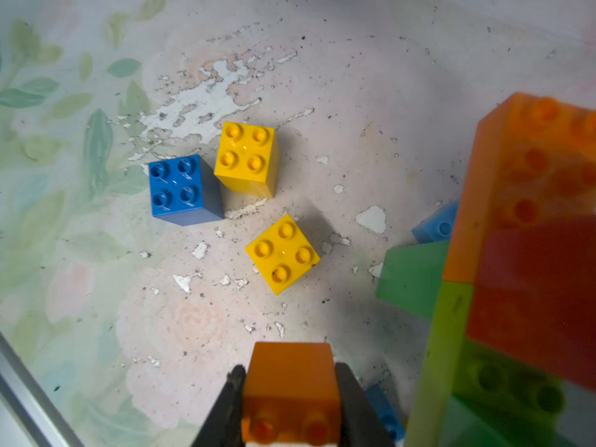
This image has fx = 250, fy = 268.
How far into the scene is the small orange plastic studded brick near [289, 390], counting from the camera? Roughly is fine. 8 centimeters
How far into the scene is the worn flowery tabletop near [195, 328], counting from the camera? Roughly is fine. 17 centimeters
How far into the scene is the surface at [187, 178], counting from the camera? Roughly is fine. 15 centimeters
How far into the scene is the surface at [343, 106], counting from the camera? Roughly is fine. 20 centimeters
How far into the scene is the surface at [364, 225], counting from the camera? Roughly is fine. 18 centimeters
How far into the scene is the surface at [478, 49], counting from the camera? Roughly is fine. 20 centimeters
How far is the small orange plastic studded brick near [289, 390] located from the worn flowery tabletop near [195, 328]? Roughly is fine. 12 centimeters
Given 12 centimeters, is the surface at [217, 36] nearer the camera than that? No
